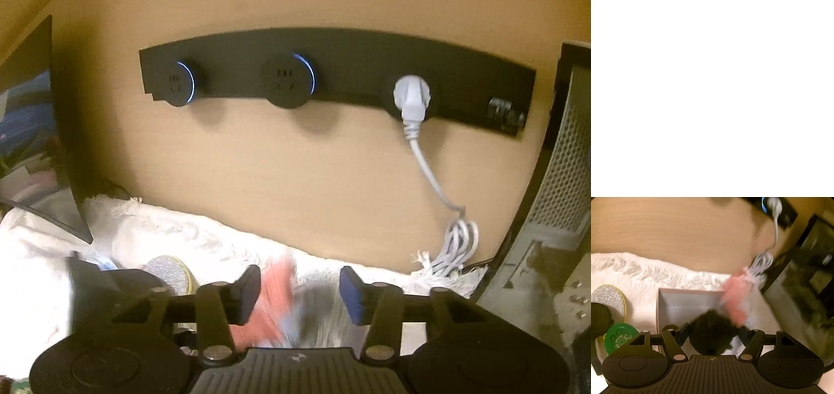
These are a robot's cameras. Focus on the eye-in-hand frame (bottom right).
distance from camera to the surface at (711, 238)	28.0 centimetres
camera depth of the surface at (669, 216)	20.9 centimetres
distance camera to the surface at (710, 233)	26.8 centimetres
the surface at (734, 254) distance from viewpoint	33.1 centimetres
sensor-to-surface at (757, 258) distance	33.7 centimetres
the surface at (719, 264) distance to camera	35.1 centimetres
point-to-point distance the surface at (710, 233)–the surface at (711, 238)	1.6 centimetres
